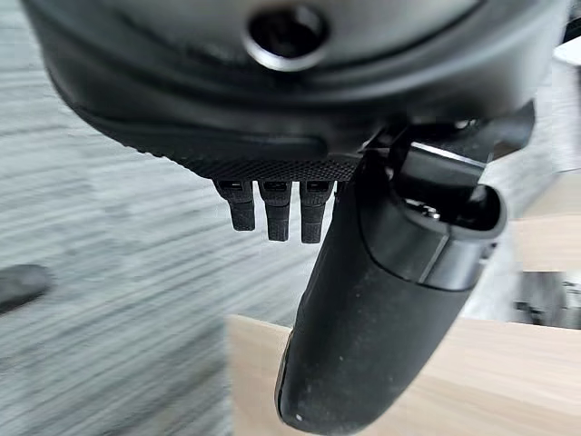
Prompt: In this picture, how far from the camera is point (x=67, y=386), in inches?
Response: 19 inches

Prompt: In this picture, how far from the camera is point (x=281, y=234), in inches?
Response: 8 inches

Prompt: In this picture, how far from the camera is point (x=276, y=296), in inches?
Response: 30 inches

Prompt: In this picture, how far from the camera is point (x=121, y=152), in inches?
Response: 22 inches

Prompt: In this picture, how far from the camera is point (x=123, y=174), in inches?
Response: 22 inches

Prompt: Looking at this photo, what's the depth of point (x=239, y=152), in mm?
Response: 61 millimetres

